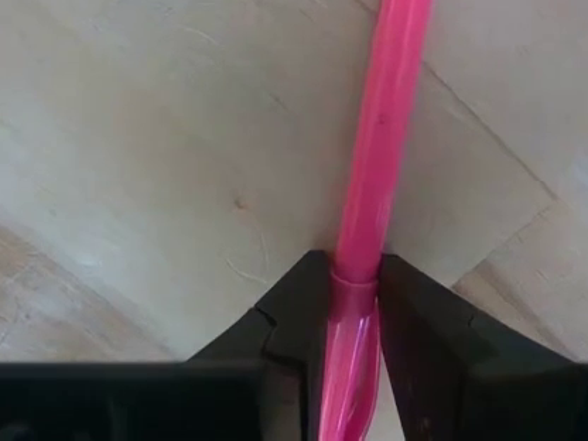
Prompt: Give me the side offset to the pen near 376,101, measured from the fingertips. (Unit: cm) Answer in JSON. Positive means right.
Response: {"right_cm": 0.3}

